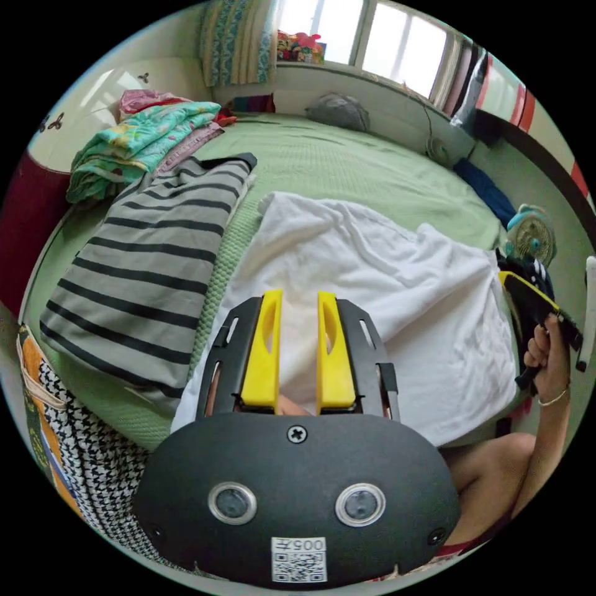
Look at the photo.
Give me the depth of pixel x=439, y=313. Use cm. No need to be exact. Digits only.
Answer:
20
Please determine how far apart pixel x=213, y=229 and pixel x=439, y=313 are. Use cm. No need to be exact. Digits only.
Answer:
31
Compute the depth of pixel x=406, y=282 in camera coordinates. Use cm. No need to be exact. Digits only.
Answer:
19
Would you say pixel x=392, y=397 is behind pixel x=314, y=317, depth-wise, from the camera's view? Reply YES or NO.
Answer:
NO
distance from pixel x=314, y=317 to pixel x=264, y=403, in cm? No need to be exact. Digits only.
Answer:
12
